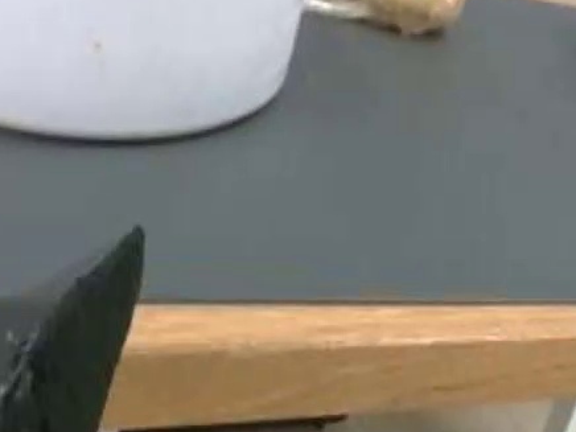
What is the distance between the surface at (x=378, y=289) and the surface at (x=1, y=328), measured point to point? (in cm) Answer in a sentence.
A string stretched from the surface at (x=378, y=289) to the surface at (x=1, y=328) would measure 14.8 centimetres.
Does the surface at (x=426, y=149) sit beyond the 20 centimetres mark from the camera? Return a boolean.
true
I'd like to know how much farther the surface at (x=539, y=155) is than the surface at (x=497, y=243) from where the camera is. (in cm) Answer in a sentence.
Taking the surface at (x=497, y=243) as the reference, the surface at (x=539, y=155) is farther away by 7.1 centimetres.
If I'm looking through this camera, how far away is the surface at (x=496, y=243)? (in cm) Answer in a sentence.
The estimated depth of the surface at (x=496, y=243) from the camera is 25.5 centimetres.
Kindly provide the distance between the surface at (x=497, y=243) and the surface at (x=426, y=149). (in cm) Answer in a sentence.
The actual distance between the surface at (x=497, y=243) and the surface at (x=426, y=149) is close to 6.5 centimetres.
